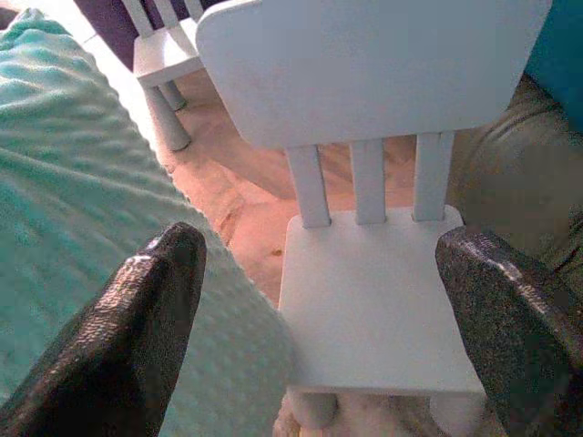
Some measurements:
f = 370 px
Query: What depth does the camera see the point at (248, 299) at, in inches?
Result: About 14.4in
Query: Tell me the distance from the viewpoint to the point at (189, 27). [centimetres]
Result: About 121.3cm
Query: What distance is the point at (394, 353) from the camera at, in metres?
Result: About 0.491m
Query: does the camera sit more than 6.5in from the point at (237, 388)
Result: Yes
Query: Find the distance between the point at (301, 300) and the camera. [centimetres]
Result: About 56.7cm
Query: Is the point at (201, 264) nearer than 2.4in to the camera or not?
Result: No
